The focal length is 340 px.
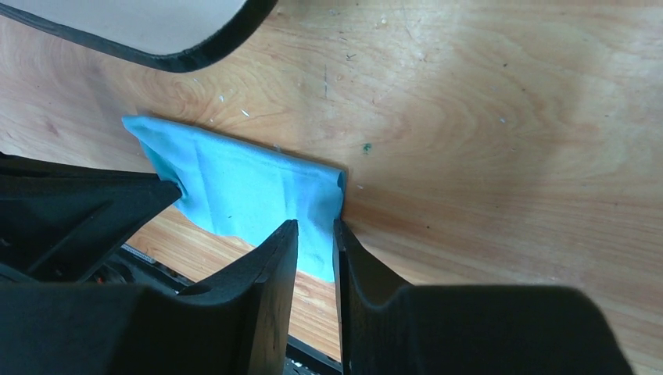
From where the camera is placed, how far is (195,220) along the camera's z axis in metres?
0.21

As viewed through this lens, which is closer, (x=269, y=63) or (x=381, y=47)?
(x=381, y=47)

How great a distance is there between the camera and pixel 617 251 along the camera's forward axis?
95 millimetres

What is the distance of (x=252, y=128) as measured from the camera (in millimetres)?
150

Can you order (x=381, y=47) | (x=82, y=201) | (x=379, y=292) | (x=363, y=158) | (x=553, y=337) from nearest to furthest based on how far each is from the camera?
(x=553, y=337), (x=379, y=292), (x=381, y=47), (x=363, y=158), (x=82, y=201)

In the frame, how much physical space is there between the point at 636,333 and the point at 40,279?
254 millimetres

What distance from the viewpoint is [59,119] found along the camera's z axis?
0.26 metres

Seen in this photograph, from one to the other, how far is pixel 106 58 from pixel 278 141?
12.1 centimetres

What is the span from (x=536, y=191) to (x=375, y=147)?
0.171ft

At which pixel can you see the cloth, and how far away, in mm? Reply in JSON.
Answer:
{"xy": [250, 191], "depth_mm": 170}

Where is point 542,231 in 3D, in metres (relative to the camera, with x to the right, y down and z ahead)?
(0.066, 0.014, 0.103)

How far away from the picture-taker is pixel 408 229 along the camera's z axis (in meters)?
0.13

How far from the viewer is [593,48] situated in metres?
0.08

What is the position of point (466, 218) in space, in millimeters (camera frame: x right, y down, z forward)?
(47, 11, 115)

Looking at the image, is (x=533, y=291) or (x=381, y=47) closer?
(x=533, y=291)

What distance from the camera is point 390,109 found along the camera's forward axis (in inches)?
4.36

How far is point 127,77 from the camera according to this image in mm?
183

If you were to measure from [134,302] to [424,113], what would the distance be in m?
0.09
